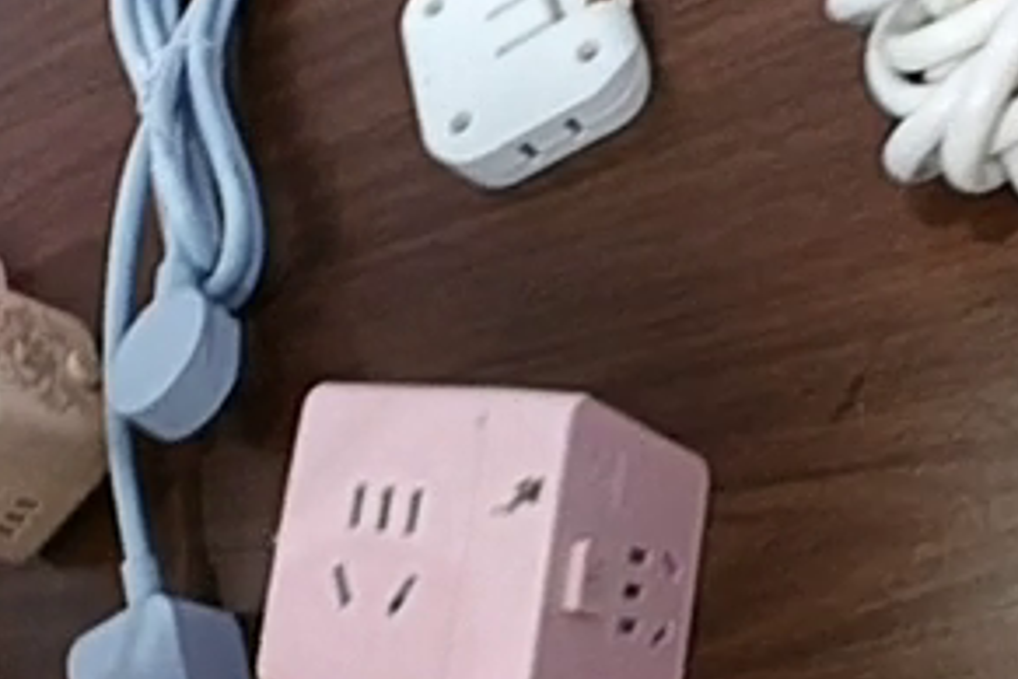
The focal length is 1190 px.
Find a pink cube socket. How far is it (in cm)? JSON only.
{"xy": [488, 547], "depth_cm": 18.9}
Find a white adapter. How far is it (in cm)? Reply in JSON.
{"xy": [526, 54], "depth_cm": 27.4}
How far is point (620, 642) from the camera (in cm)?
20.6
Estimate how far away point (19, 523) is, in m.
0.308
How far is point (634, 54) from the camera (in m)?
0.267
